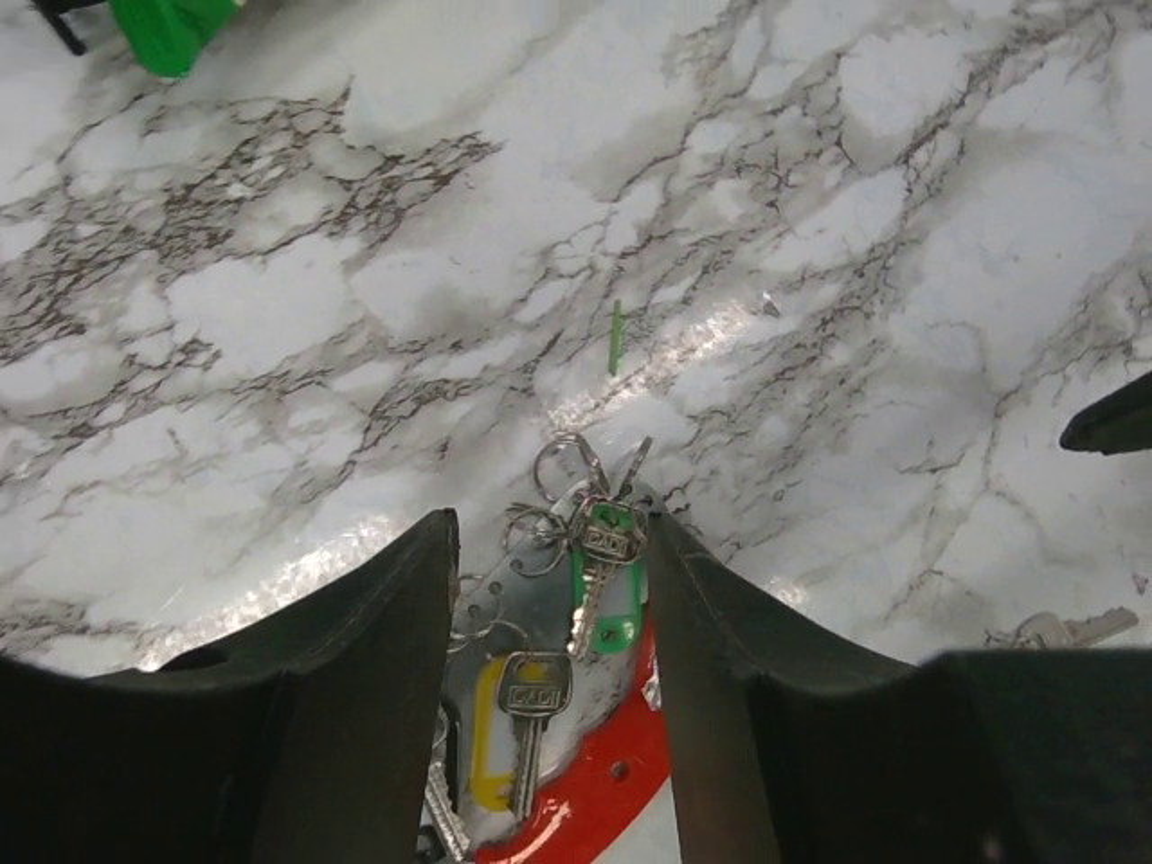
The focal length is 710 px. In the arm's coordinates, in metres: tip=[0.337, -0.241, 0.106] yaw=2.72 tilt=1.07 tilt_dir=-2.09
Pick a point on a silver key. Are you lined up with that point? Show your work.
Silver key: pixel (450, 827)
Going straight down, the gripper lands at: (518, 547)
Gap right in the image: about -0.021 m
Gap up in the image: about -0.086 m
Image right, in the arm's axes = (cos(yaw), sin(yaw)) = (cos(2.72), sin(2.72)) = (-0.912, 0.409)
Image up, in the arm's axes = (-sin(yaw), cos(yaw)) = (-0.409, -0.912)
Move = gap right * image right + gap up * image up = -0.021 * (-0.912, 0.409) + (-0.086) * (-0.409, -0.912) = (0.054, 0.070) m
New position = tip + move = (0.337, -0.241) + (0.054, 0.070) = (0.391, -0.171) m
Length of the move = sqrt(0.054^2 + 0.070^2) = 0.088 m
Lined up (within 0.02 m)? 0.088 >= 0.02, so no
